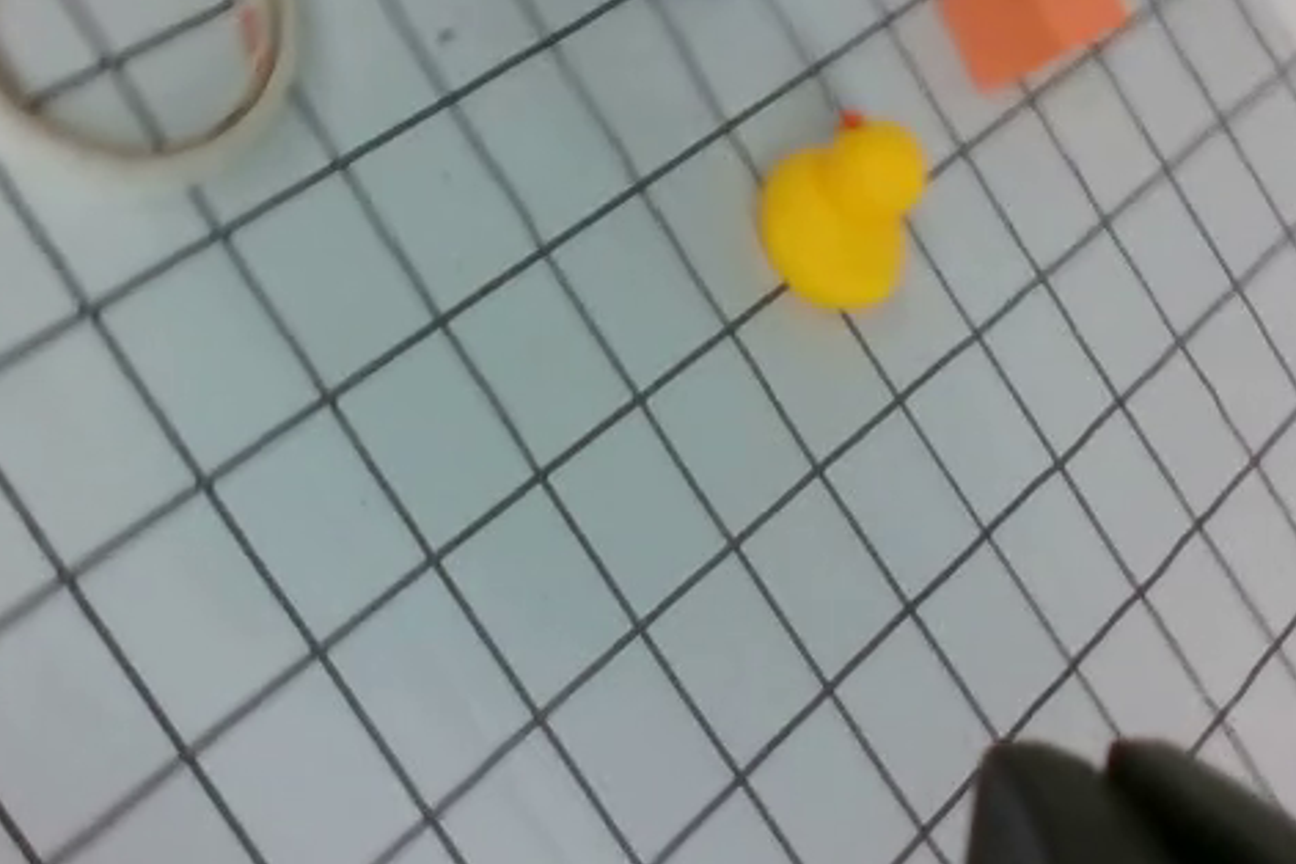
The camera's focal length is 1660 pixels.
Trimming the image from the bottom edge upward, which of the duck or the orange block @ column 1038, row 1 stays visible longer?
Answer:
The orange block.
In a NumPy image array indexed as img[row, col] with row 0 at the top, is the row index of the duck smaller than that of the orange block @ column 1038, row 1?
Answer:
No.
If a wiper moved rightward across the whole photo, which would it pass later, the duck or the orange block @ column 1038, row 1?
Answer:
The orange block.
To move the view from the orange block @ column 1038, row 1 over to the duck, should the frame pan left or right?
Answer:
Left.
